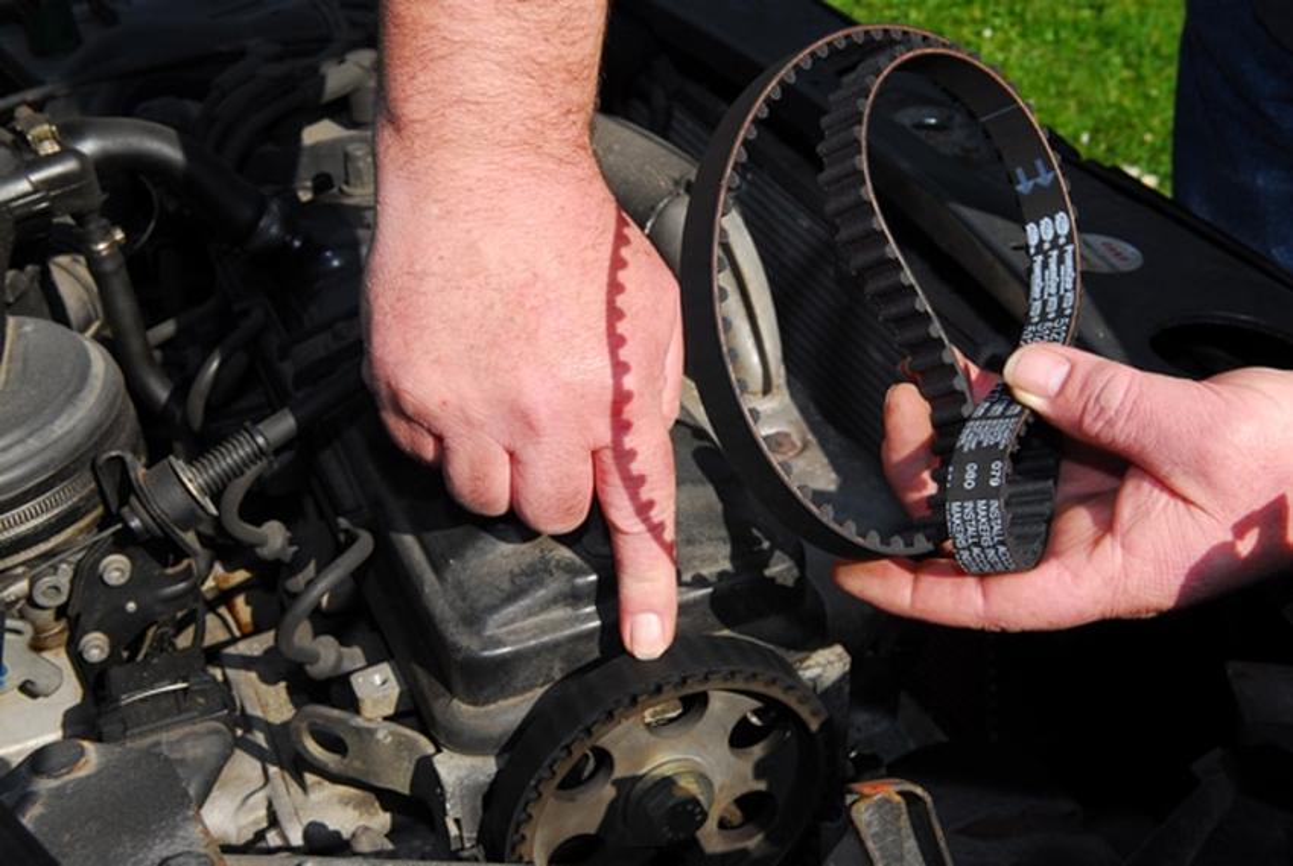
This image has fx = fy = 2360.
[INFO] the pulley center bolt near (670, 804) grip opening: 0.03m.
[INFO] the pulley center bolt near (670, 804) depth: 0.89m.
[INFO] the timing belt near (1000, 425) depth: 0.97m.
